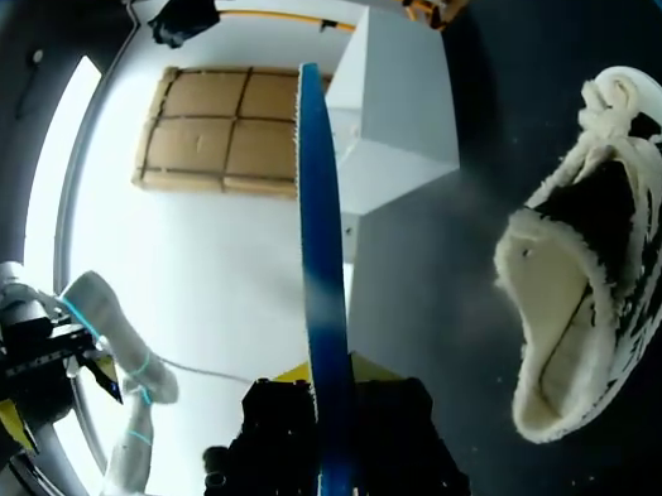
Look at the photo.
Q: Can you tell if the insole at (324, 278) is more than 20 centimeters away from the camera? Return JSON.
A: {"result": false}
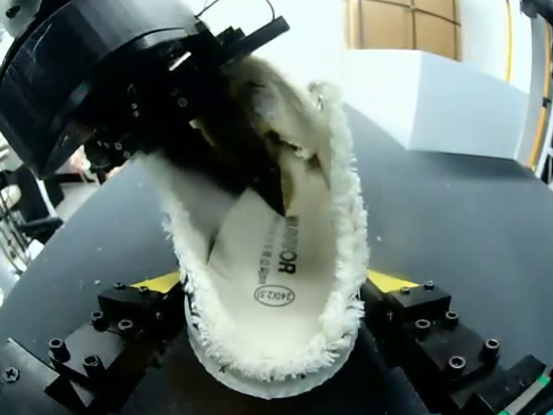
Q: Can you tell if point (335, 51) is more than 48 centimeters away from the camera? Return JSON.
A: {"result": true}
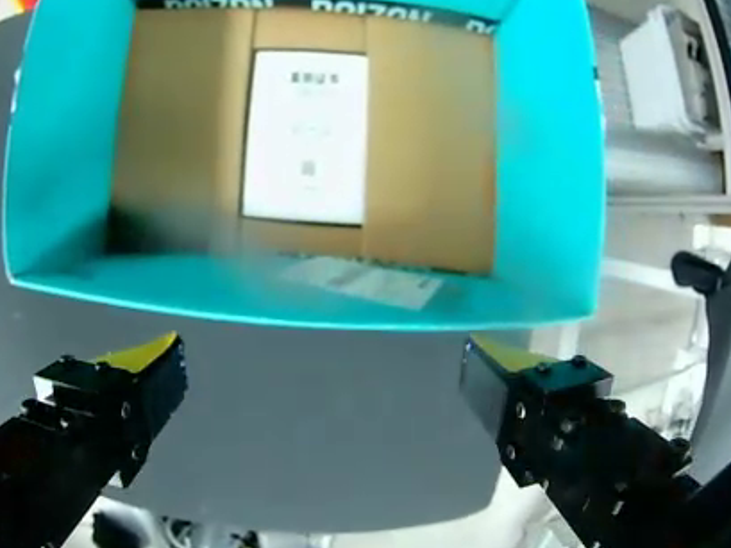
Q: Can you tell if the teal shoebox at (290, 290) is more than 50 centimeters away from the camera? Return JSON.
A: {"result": false}
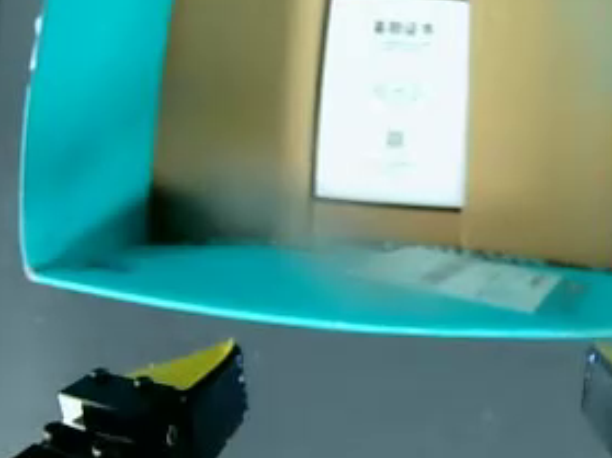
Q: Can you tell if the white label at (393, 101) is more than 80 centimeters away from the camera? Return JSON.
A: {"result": false}
